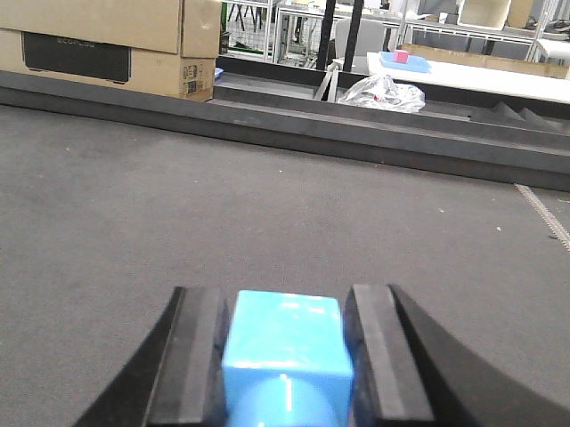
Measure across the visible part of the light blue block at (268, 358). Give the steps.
Actual span ≈ 2.7 cm
Opposite edges: (223, 358), (350, 358)
Span in the image = 350 - 223 = 127 px
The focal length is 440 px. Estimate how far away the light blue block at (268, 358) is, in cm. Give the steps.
Depth = focal length · actual span / span in the image = 440 · 2.7 / 127 = 9.4 cm
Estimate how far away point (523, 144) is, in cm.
104.2
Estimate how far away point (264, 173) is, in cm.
83.1
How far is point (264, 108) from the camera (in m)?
1.128
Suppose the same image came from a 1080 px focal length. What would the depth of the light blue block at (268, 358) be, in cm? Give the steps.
Depth = focal length · actual span / span in the image = 1080 · 2.7 / 127 = 23.0 cm
